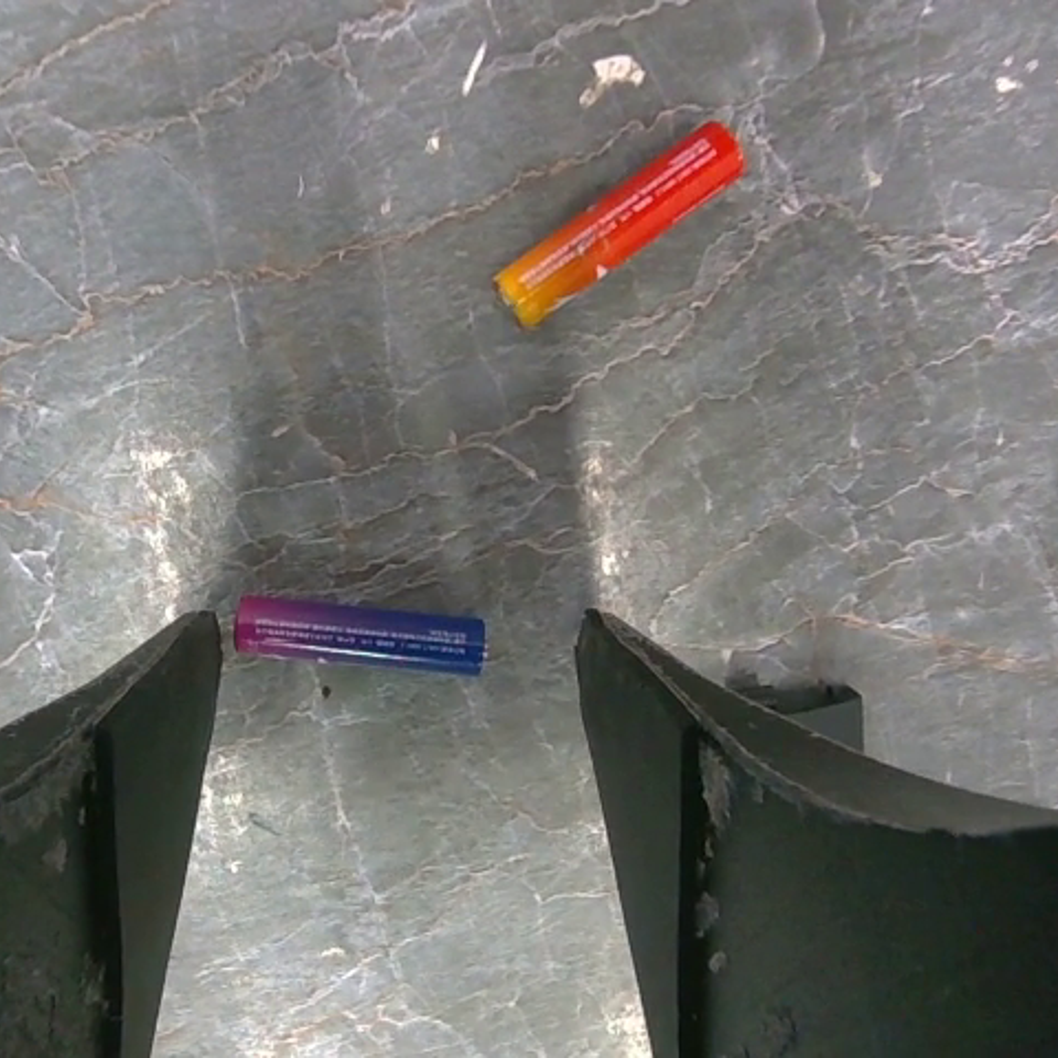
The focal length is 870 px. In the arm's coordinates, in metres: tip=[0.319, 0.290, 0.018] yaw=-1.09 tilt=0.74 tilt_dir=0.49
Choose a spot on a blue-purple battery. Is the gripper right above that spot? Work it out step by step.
Blue-purple battery: at (272, 627)
Spot straight below the gripper: (395, 635)
Gap right in the image: about -0.021 m
Gap up in the image: about 0.002 m
Image right, in the arm's axes = (cos(yaw), sin(yaw)) = (cos(-1.09), sin(-1.09)) = (0.462, -0.887)
Image up, in the arm's axes = (-sin(yaw), cos(yaw)) = (0.887, 0.462)
Move = gap right * image right + gap up * image up = -0.021 * (0.462, -0.887) + 0.002 * (0.887, 0.462) = (-0.008, 0.020) m
Target = tip + move = (0.319, 0.290) + (-0.008, 0.020) = (0.311, 0.310) m
Length of the move = sqrt((-0.008)^2 + 0.020^2) = 0.022 m
Lined up (within 0.02 m)? 0.022 >= 0.02, so no
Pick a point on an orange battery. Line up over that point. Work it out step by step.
Orange battery: at (704, 164)
Spot straight below the gripper: (395, 635)
Gap right in the image: about 0.049 m
Gap up in the image: about 0.076 m
Image right, in the arm's axes = (cos(yaw), sin(yaw)) = (cos(-1.09), sin(-1.09)) = (0.462, -0.887)
Image up, in the arm's axes = (-sin(yaw), cos(yaw)) = (0.887, 0.462)
Move = gap right * image right + gap up * image up = 0.049 * (0.462, -0.887) + 0.076 * (0.887, 0.462) = (0.090, -0.008) m
Target = tip + move = (0.319, 0.290) + (0.090, -0.008) = (0.409, 0.282) m
Length of the move = sqrt(0.090^2 + (-0.008)^2) = 0.090 m
Lined up already (within 0.02 m)? 0.090 >= 0.02, so no
